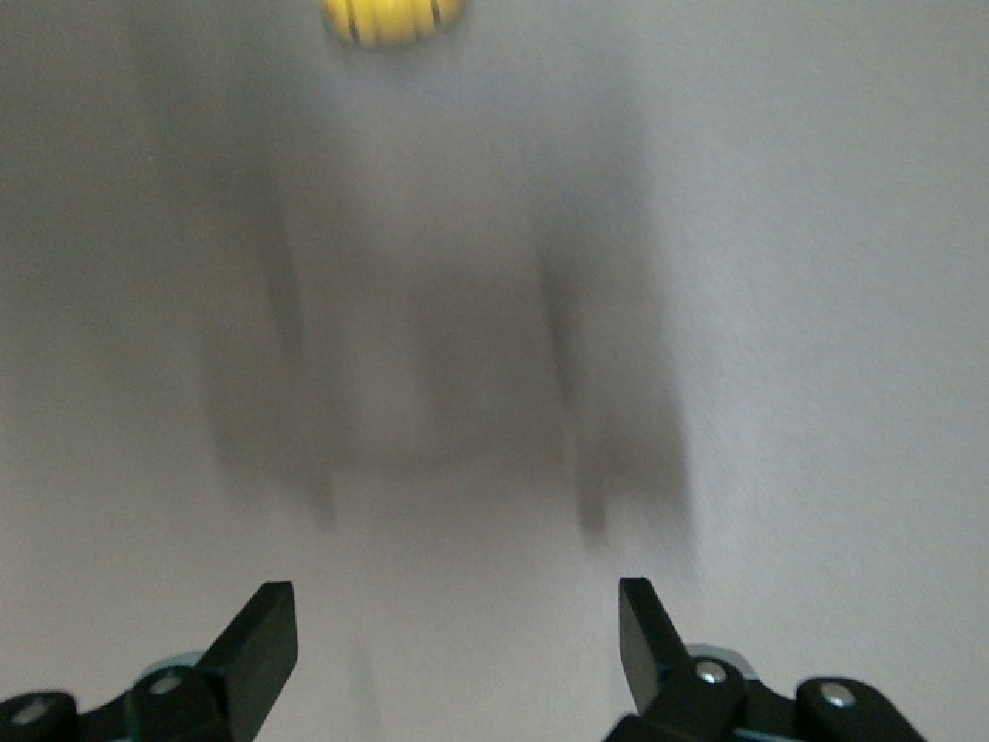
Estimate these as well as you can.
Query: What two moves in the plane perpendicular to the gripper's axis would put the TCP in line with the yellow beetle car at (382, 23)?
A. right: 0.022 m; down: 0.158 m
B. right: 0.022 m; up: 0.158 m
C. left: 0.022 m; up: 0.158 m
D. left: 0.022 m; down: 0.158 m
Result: C
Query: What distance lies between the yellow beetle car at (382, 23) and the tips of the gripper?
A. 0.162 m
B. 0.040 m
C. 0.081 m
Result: A
